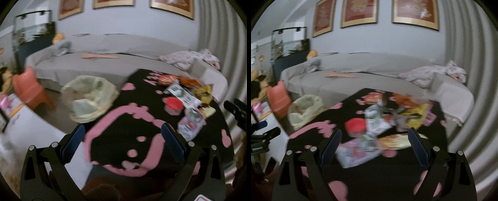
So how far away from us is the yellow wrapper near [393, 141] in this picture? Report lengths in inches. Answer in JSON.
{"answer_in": 9.6}
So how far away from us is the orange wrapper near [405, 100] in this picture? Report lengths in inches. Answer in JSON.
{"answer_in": 15.7}
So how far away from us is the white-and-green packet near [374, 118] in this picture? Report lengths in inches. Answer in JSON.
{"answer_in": 12.4}
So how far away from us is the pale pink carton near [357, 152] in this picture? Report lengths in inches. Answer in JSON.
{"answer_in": 8.6}
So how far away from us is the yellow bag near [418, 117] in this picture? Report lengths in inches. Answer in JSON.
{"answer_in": 11.8}
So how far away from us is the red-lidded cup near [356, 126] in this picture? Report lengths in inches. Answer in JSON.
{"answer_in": 11.8}
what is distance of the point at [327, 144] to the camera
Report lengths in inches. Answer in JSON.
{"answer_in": 3.0}
